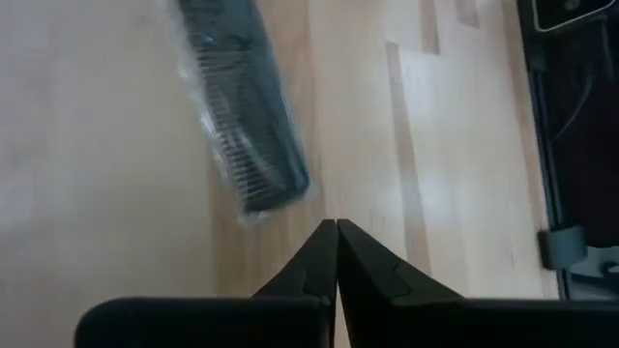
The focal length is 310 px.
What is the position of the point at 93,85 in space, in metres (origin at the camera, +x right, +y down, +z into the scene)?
(-0.068, -0.029, 0.097)

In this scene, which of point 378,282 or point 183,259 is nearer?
point 378,282

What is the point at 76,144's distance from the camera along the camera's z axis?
3.65 inches

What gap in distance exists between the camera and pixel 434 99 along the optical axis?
0.589 ft

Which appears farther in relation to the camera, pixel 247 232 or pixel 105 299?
pixel 247 232

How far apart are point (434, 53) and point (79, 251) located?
194 mm

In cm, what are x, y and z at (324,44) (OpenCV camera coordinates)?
(0.6, -6.1, 14.4)

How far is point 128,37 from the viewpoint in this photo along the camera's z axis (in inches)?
4.03

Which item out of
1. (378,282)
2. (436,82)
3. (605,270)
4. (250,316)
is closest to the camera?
(250,316)

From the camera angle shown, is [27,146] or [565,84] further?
[565,84]

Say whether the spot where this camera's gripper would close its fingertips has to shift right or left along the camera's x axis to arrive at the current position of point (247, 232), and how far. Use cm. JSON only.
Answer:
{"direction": "left", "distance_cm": 3.4}

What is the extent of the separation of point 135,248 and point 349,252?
66 millimetres

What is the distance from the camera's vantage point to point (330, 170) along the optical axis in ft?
0.450

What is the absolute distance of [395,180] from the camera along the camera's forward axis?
0.156 metres

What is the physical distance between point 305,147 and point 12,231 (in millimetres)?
96

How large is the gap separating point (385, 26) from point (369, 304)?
0.489ft

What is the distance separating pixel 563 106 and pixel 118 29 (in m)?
0.275

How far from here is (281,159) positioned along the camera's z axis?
12.2 cm

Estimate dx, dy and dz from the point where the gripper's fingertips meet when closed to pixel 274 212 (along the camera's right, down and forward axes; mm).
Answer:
(-24, -6, 11)

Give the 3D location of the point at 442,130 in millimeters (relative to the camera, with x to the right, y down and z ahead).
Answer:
(75, -27, 179)

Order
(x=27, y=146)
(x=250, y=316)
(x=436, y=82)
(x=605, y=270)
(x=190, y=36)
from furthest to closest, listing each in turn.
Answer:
(x=605, y=270) → (x=436, y=82) → (x=190, y=36) → (x=27, y=146) → (x=250, y=316)

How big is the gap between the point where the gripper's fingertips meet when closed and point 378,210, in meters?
0.044

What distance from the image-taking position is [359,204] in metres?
0.143

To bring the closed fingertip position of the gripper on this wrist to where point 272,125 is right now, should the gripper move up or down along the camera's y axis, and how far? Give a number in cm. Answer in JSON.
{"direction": "up", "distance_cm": 3.9}

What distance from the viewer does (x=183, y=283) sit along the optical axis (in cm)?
10.3

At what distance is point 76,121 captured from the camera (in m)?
0.093

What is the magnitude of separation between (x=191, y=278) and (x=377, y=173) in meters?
0.093
